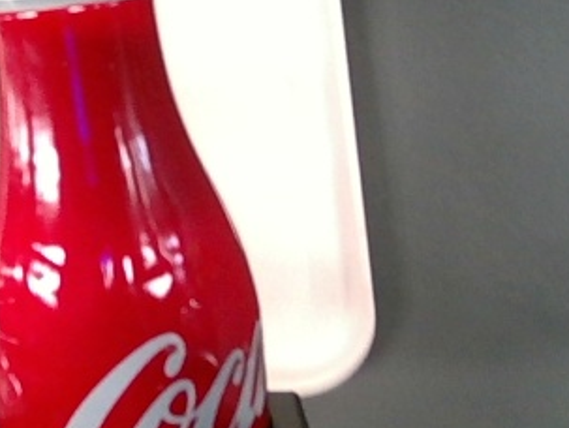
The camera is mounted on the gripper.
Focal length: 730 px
**Question:** How far from the camera would you say the spot at pixel x=553, y=259 is?
**Answer:** Roughly 10.2 inches.

**Question:** Does the coke bottle at x=119, y=344 sit beyond the 2 inches mark from the camera? Answer yes or no.
**Answer:** Yes.

**Question:** Distance of the spot at pixel x=124, y=425 from the lens?
**Answer:** Roughly 4.4 inches.

**Question:** Tell me which of the spot at pixel x=8, y=374 and the spot at pixel x=372, y=104 sits nearer to the lens.
**Answer:** The spot at pixel x=8, y=374.

**Question:** depth of the spot at pixel x=526, y=387
**Answer:** Roughly 10.8 inches.

**Question:** what depth is the spot at pixel x=307, y=265 at
**Answer:** Roughly 10.5 inches.

**Question:** distance from camera to the spot at pixel x=391, y=132?
**Answer:** Roughly 9.9 inches.

